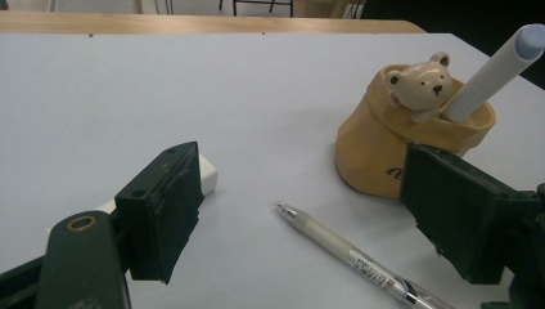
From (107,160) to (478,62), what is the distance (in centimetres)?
54.8

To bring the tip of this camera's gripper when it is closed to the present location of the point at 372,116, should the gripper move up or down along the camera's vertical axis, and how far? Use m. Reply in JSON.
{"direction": "up", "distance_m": 0.027}

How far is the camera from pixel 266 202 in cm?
19.0

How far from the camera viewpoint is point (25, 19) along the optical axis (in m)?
0.322

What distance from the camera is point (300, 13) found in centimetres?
200.2

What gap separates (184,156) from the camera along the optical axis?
8.9cm

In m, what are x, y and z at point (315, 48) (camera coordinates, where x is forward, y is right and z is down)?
(0.373, 0.058, -0.142)

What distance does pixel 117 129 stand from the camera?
20.9cm

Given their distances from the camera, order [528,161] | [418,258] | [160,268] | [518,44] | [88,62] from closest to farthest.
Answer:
[160,268], [518,44], [418,258], [88,62], [528,161]

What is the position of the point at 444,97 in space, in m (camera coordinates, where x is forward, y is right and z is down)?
(0.146, 0.090, -0.030)

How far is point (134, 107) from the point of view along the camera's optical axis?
9.05 inches

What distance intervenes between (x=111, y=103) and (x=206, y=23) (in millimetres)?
238

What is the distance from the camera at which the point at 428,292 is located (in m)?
0.162

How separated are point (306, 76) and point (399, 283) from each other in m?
0.230

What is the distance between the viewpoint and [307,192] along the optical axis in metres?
0.204

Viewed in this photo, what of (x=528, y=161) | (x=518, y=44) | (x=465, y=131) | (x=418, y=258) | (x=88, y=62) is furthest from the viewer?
(x=528, y=161)

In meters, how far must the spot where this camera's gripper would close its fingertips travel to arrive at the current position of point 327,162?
0.122

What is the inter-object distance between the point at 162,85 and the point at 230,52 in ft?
0.332

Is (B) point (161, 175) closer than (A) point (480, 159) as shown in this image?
Yes

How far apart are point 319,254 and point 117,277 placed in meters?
0.141

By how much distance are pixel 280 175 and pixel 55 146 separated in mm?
157

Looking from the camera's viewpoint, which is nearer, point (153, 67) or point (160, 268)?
point (160, 268)

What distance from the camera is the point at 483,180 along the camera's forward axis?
0.071 m

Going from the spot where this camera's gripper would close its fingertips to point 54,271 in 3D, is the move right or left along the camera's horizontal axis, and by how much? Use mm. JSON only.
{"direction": "left", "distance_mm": 49}

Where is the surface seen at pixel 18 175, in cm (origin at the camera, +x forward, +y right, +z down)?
(16.9, -15.5, 1.3)

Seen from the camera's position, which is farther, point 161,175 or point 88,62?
point 88,62

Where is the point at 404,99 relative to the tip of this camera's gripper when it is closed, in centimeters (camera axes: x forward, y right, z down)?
(4.1, 6.3, -3.2)
